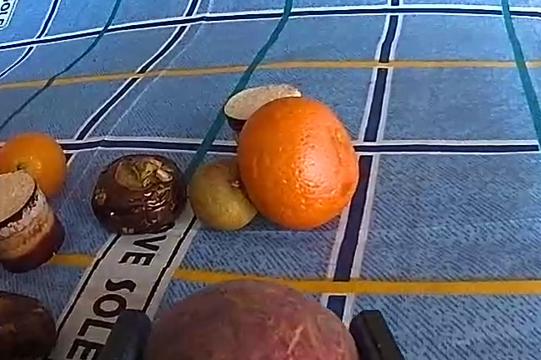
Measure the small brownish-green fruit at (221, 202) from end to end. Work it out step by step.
True size ≈ 2.6 cm
Endpoints: (206, 164), (232, 229)
Size in the image = √((232 − 206)² + (229 − 164)²) = 70 px
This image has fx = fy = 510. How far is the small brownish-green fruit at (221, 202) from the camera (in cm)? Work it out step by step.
Depth = focal length × true size / size in the image = 510 × 2.6 / 70 = 18.9 cm
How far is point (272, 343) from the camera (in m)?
0.089
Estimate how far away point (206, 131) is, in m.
0.255
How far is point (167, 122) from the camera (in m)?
0.267
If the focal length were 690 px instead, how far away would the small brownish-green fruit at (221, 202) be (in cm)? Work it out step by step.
Depth = focal length × true size / size in the image = 690 × 2.6 / 70 = 25.6 cm
